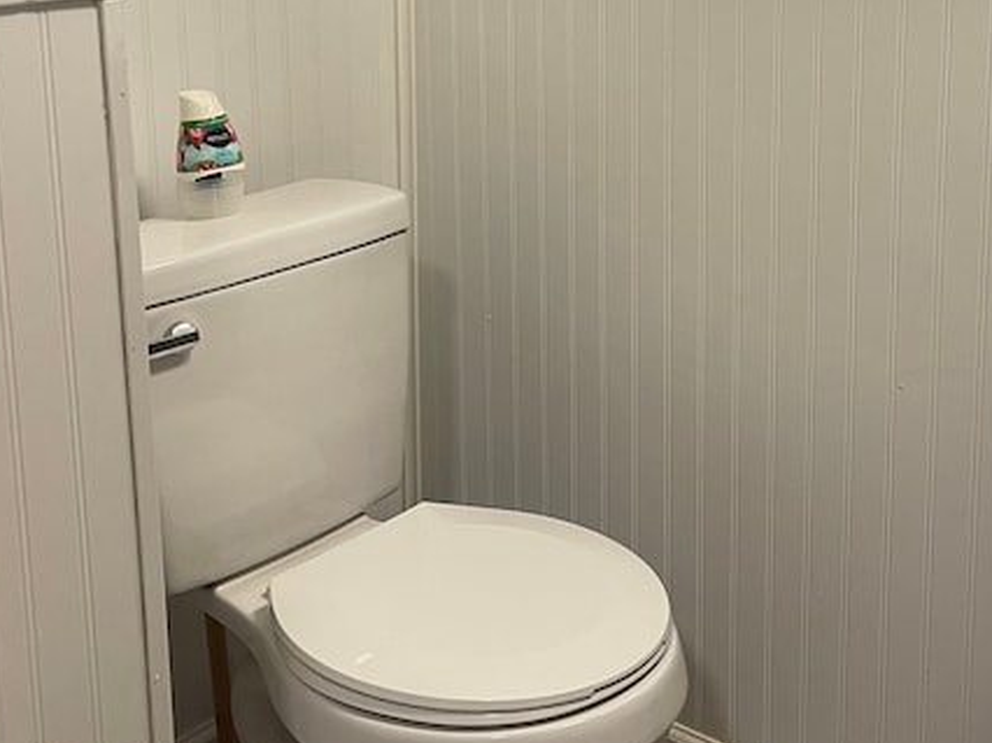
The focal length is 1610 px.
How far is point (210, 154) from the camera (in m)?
1.840
